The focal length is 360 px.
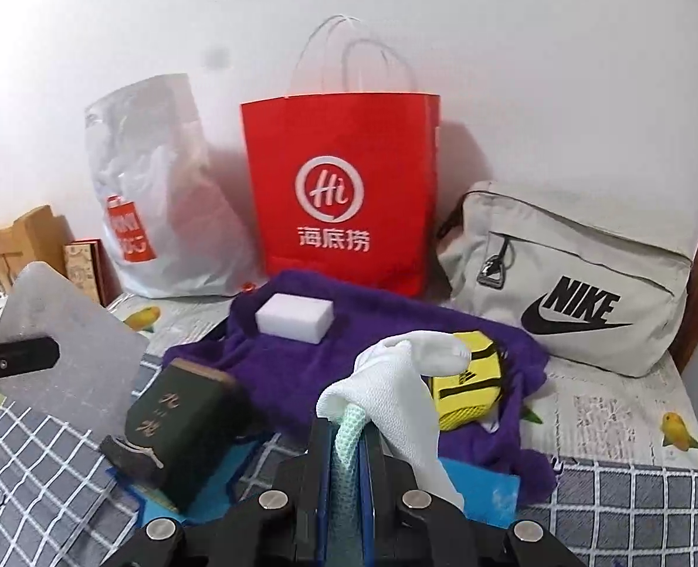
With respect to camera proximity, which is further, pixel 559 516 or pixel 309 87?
pixel 309 87

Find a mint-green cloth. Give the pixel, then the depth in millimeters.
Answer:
(346,495), 90 millimeters

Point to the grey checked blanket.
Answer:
(653, 518)

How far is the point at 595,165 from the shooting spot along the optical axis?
421mm

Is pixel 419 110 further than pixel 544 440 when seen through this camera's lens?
Yes

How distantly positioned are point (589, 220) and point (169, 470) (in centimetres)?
48.7

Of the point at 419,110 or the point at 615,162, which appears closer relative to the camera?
the point at 419,110

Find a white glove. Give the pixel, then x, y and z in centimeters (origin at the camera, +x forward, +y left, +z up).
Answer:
(395, 395), at (10.8, -1.5, -3.5)

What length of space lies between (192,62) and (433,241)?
506 mm

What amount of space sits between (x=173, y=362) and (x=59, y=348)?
0.15 meters

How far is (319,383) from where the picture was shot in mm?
356

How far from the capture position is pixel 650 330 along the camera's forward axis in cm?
32.4

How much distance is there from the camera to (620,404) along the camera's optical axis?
0.31 m

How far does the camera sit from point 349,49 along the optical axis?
1.464 ft

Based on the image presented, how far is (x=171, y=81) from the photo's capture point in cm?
36.5

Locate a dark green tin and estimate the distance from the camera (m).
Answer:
[184,424], 0.246 m

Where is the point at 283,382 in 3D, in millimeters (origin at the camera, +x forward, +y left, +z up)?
(355, 68, -100)

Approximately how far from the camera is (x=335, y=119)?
0.38 meters

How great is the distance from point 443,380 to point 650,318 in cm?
28.0

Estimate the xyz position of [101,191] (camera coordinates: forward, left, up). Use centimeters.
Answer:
(41.5, 34.7, 14.5)

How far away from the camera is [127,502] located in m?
0.23
